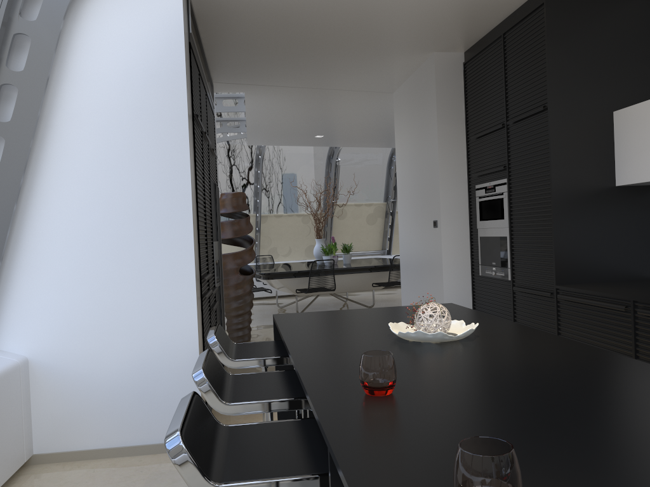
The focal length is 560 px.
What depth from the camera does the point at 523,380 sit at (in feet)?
4.98

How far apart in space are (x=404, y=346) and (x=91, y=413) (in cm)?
221

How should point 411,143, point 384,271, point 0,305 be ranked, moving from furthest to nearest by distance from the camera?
point 384,271
point 411,143
point 0,305

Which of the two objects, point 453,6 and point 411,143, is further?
point 411,143

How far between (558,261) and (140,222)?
275cm

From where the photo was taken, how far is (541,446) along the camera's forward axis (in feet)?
3.49

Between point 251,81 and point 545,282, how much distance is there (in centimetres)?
359

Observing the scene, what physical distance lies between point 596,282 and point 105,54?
3505mm

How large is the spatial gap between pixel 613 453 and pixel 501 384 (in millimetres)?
475

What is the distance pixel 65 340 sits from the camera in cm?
331

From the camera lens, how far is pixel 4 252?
3266mm

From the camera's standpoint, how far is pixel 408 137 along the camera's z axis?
20.0ft

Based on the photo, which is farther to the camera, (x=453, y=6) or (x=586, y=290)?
(x=453, y=6)

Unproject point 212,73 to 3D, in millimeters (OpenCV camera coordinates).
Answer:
(-1105, -1674, 5551)

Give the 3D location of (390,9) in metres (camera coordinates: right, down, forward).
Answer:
(0.48, -1.72, 4.12)

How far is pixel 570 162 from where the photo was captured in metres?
3.85

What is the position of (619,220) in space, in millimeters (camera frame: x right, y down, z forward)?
(2043, -156, 3909)

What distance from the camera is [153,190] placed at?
337 cm

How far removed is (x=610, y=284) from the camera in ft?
12.4

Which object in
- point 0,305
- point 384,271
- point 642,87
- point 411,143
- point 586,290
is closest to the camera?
point 0,305

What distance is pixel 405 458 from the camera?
1.04 m

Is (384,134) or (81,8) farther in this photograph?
(384,134)

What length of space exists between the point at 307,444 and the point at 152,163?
7.84 ft
